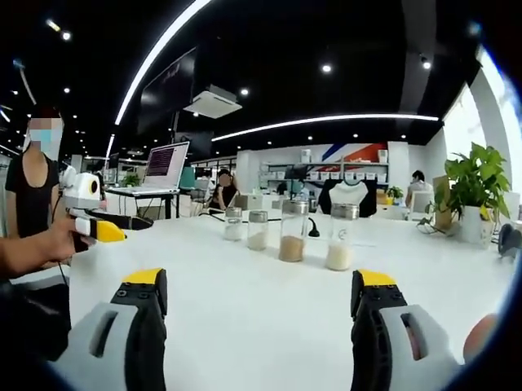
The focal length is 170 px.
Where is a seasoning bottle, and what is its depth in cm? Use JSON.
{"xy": [294, 219], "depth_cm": 31.6}
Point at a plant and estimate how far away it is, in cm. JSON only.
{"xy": [394, 191], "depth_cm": 229.8}
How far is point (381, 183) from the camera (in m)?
3.725
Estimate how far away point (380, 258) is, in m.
0.298
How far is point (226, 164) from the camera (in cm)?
566.3
